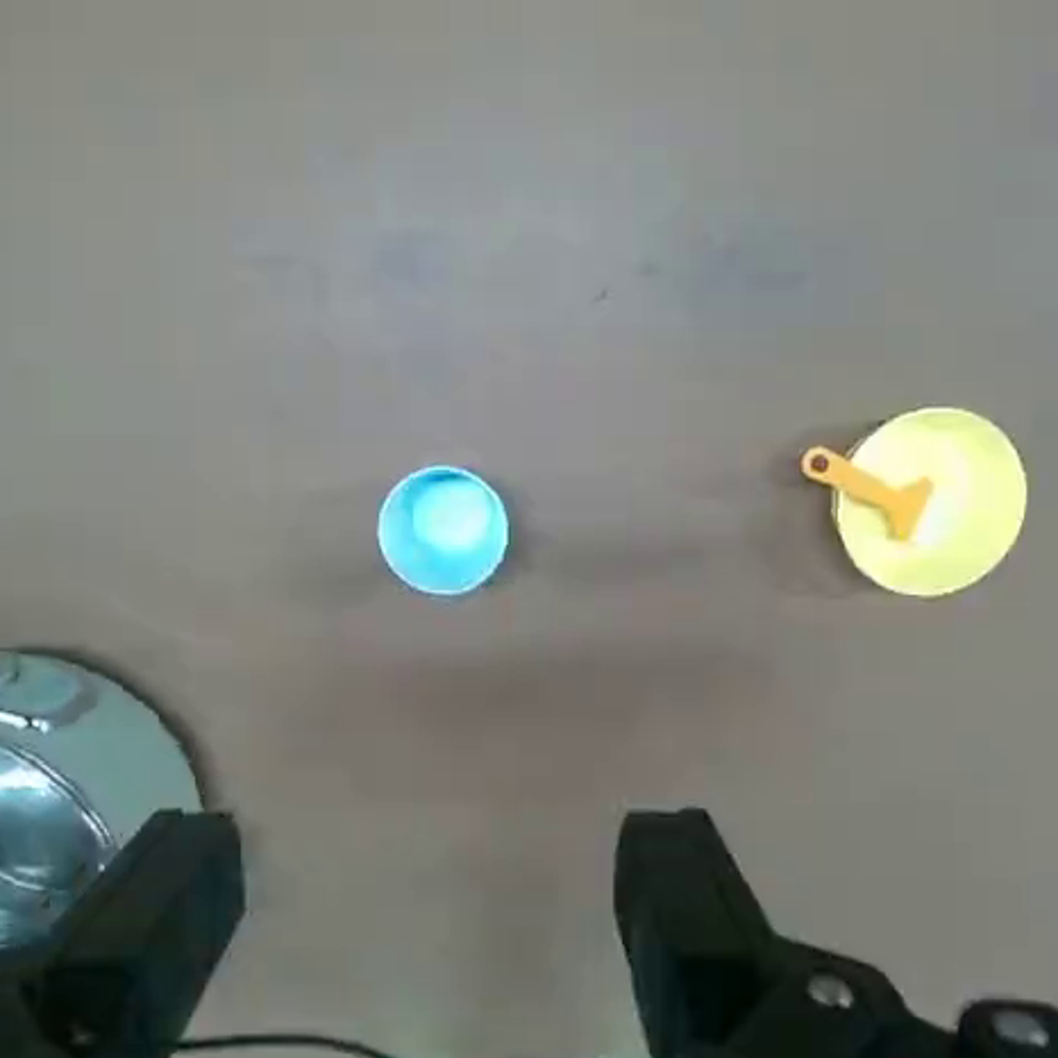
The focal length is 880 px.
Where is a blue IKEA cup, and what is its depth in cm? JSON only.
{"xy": [439, 530], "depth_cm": 59.1}
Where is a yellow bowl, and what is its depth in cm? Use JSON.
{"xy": [954, 534], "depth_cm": 58.8}
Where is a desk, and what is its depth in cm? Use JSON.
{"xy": [486, 205], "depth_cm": 56.1}
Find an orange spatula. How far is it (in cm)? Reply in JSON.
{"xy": [866, 484], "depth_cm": 55.6}
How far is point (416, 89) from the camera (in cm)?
54.9
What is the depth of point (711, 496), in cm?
59.4
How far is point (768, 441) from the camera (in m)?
0.587
